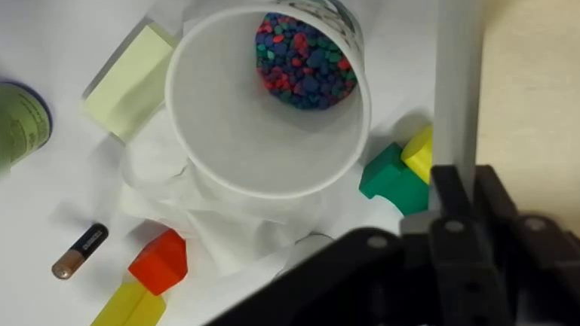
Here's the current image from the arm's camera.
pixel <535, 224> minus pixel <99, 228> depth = -11.8 in
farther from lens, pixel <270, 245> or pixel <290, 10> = pixel <270, 245>
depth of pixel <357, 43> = 10.4 in
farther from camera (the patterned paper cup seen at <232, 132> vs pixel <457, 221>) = the patterned paper cup seen at <232, 132>
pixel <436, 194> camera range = 5.9 in
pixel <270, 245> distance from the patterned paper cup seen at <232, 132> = 5.6 in
